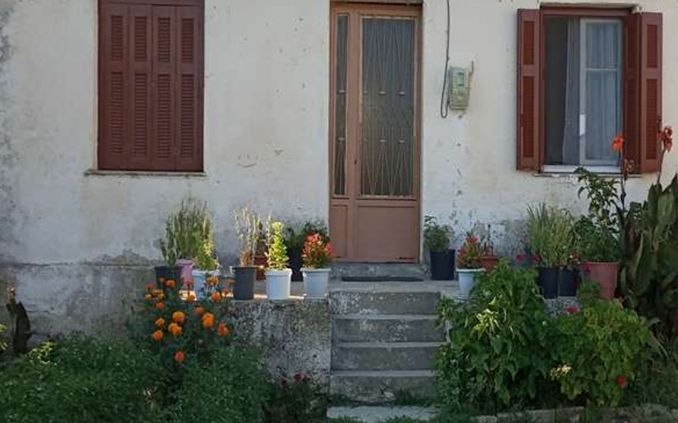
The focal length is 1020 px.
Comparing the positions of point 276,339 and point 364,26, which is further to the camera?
point 364,26

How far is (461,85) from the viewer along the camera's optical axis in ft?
28.6

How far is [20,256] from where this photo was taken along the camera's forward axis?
8.71 metres

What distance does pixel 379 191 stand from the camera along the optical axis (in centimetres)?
914

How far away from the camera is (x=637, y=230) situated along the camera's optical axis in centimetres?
761

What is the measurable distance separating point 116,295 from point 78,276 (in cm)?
36

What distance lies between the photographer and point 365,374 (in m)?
7.42

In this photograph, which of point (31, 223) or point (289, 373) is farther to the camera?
point (31, 223)

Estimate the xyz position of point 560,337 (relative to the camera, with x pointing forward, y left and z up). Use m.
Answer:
(6.70, -1.47, -0.84)

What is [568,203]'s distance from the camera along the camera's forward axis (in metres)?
8.77

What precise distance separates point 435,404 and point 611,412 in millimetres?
1220

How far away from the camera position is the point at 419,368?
7.51 meters

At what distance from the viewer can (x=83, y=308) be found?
8557 mm

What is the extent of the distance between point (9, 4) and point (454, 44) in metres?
3.72

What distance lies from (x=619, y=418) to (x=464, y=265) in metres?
1.83

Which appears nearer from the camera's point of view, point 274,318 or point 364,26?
point 274,318

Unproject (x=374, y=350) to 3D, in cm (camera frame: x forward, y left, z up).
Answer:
(758, -27, -103)

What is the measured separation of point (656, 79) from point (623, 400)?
10.6 feet

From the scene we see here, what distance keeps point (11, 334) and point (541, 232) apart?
427cm

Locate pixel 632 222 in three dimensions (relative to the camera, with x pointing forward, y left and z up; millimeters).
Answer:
(7647, -2240, -88)

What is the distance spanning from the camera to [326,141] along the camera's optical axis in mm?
8816
